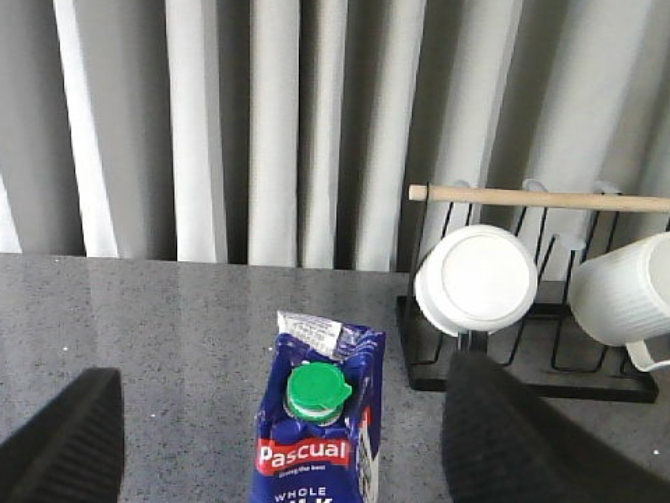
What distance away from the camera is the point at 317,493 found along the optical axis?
37.3cm

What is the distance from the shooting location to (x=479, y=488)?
10.2 cm

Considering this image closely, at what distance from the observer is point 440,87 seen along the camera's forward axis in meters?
0.71

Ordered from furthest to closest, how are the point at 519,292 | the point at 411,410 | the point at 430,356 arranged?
the point at 430,356
the point at 411,410
the point at 519,292

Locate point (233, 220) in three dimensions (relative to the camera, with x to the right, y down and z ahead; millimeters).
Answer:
(-119, -37, 796)

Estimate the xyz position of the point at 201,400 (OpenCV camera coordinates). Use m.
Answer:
(-0.119, 0.132, 0.610)

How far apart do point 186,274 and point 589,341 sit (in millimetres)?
435

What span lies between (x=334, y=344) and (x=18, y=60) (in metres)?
0.50

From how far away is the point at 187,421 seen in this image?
0.59 m

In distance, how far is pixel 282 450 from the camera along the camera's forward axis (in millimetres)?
355

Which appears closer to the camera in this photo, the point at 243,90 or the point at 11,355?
the point at 11,355

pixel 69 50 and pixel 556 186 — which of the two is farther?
pixel 556 186

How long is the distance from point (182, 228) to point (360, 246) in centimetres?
20.9

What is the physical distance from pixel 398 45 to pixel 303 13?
98 mm

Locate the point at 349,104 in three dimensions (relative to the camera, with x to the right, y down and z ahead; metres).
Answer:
(0.016, -0.158, 0.729)

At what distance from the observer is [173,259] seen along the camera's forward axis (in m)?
0.83

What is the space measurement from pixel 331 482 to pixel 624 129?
1.795 ft

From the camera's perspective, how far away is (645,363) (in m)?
0.62

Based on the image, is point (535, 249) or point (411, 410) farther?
point (535, 249)

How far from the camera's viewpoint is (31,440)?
8.6cm

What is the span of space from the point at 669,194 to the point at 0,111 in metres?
0.72

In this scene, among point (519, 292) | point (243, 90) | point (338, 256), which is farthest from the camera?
point (338, 256)

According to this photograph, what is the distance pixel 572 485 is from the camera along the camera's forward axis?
3.08 inches
